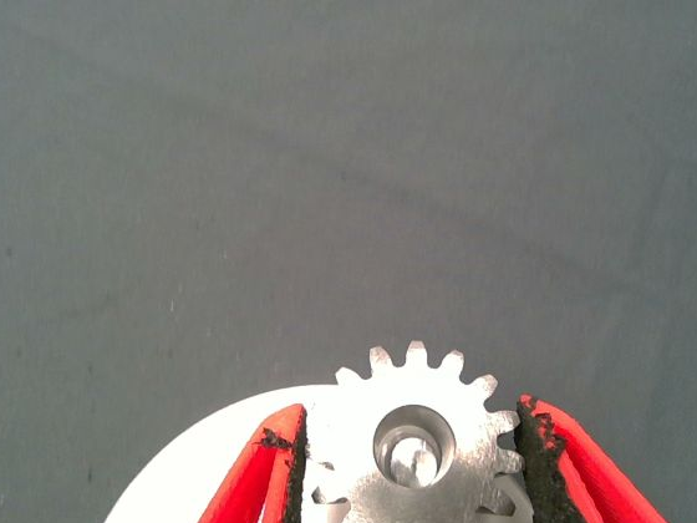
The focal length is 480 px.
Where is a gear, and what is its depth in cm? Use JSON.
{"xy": [411, 451], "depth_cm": 9.8}
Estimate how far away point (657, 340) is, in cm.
15.4
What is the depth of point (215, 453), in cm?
14.1
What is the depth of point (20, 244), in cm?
16.7
